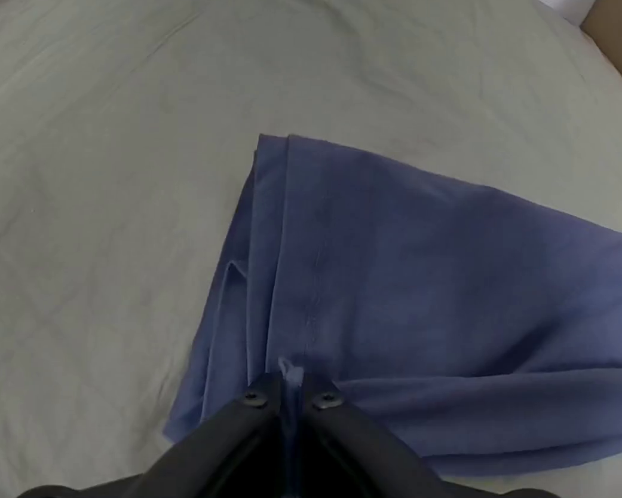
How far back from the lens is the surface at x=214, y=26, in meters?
0.239 meters

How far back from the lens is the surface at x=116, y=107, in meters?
0.180 meters

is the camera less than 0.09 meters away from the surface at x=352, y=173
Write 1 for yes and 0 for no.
0

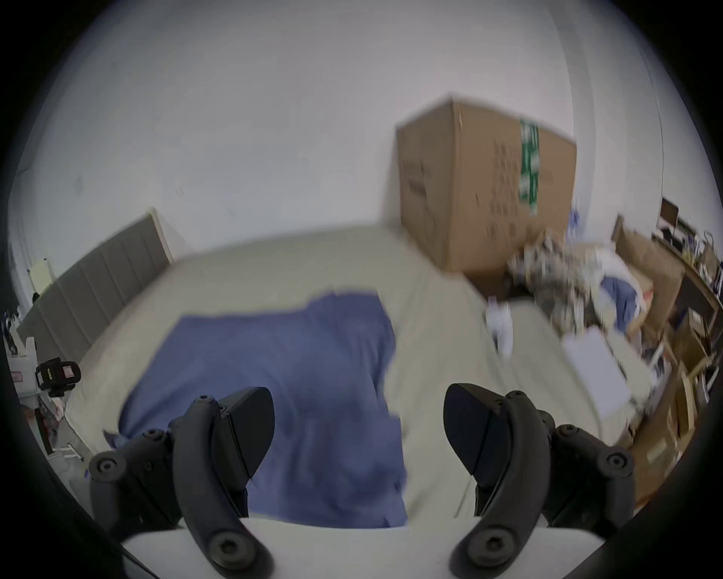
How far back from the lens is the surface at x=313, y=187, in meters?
0.986 meters

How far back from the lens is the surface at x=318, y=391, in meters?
0.340 meters

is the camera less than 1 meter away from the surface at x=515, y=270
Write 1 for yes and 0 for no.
1

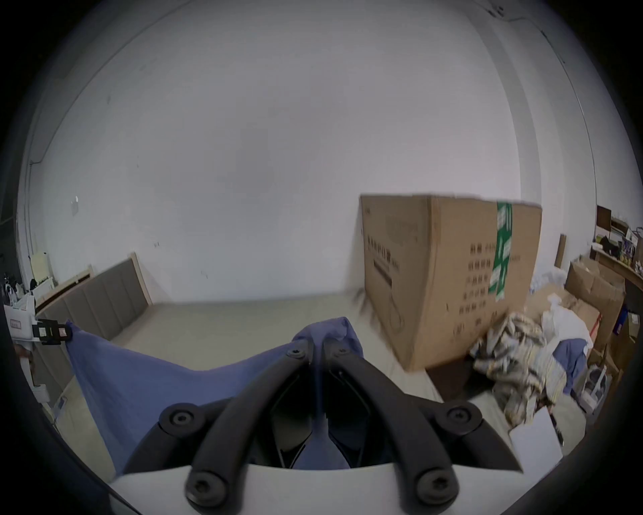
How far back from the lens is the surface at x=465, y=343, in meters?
0.451 meters

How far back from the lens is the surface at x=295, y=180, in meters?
0.868 meters

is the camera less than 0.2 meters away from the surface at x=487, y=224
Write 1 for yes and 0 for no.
0

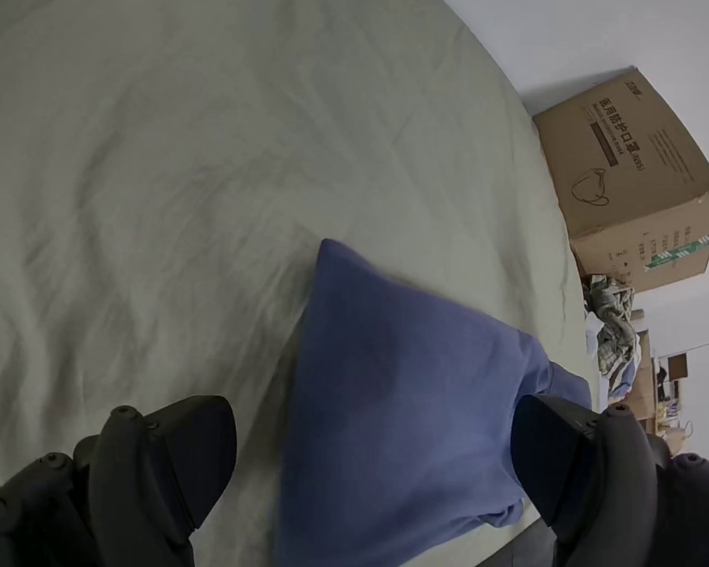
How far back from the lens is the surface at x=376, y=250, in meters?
0.186 meters

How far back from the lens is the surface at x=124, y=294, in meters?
0.096 meters

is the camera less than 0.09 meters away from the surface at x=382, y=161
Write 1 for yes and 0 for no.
0

